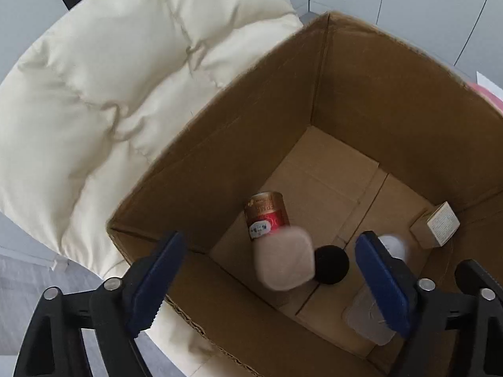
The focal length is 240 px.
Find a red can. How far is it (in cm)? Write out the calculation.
Position in the image: (266, 215)
Endpoints: (245, 219), (285, 208)
Size in pixels = √((285 − 245)² + (219 − 208)²) = 41 px
Actual size ≈ 5.2 cm
Distance = focal length × actual size / size in pixels = 240 × 5.2 / 41 = 30.4 cm
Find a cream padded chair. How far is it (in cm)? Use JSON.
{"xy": [120, 91], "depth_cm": 25.3}
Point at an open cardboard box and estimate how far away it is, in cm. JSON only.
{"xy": [408, 91], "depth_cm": 22.1}
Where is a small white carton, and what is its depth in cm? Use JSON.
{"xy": [434, 225], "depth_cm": 26.9}
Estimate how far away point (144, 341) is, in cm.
62.2
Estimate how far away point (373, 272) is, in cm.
9.0
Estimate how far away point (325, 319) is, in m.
0.278
